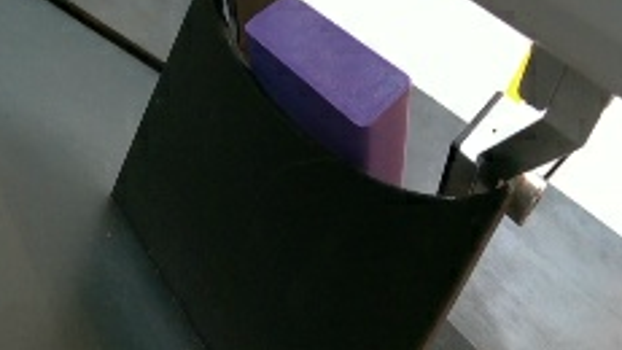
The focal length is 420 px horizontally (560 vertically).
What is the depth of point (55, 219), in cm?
12.5
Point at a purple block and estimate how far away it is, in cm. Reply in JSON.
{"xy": [346, 95], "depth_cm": 11.2}
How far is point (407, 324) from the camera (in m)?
0.10
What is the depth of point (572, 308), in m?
0.33
